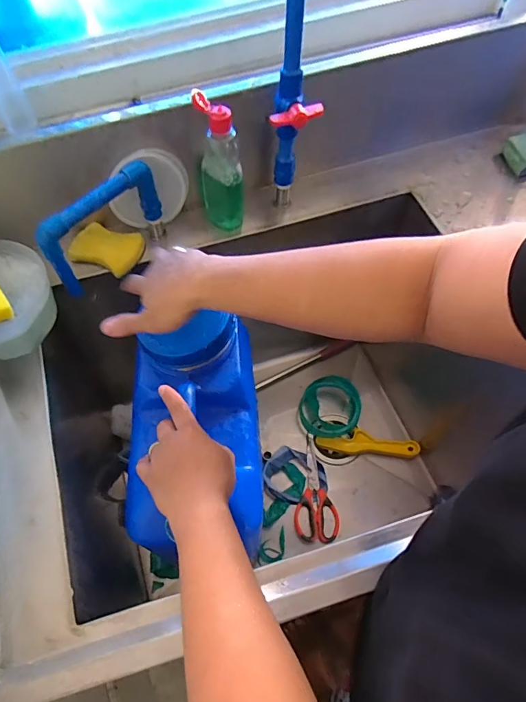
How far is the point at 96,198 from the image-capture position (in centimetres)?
53.5

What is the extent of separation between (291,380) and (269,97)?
537 mm

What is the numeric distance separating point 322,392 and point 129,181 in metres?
0.588

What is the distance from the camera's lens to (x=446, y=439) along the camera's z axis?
2.839 feet

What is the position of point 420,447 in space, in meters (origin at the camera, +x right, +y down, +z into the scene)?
(0.315, 0.210, 0.870)

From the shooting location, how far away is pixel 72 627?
353 mm

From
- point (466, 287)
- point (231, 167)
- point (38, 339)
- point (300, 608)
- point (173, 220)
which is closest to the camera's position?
point (466, 287)

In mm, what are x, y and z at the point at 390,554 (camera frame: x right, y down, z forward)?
(124, 207, 404)

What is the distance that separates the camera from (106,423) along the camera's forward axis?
2.800 ft

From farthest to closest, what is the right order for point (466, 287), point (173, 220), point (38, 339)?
1. point (173, 220)
2. point (38, 339)
3. point (466, 287)

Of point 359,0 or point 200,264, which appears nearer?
point 200,264

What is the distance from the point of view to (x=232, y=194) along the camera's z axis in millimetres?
659

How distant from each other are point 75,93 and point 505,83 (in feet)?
2.132

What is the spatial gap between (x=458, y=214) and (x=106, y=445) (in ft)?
2.470

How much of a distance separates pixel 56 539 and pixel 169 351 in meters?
0.243

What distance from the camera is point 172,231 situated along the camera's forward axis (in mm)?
676

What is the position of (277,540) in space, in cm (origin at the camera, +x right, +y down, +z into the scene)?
(2.3, 36.7, 75.4)

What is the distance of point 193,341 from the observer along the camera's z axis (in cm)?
49.6

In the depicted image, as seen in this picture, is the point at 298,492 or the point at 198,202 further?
the point at 298,492

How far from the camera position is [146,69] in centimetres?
62.4

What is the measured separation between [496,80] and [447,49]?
132 mm

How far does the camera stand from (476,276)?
0.315 m
